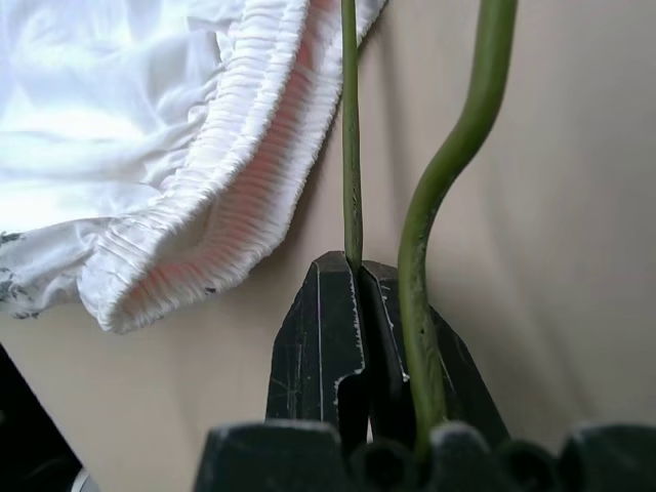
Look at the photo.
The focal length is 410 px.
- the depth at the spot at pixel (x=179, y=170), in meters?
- 0.120 meters or so.
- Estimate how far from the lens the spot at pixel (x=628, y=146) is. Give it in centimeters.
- It's about 8.7 centimeters away.
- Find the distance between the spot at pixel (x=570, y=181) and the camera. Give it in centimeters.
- Looks like 9.2 centimeters.
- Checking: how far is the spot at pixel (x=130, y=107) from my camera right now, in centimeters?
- Approximately 13.8 centimeters.
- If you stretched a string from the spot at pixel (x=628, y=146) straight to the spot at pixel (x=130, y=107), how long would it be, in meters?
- About 0.145 meters apart.
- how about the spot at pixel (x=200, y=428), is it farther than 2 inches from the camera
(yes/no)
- Yes.
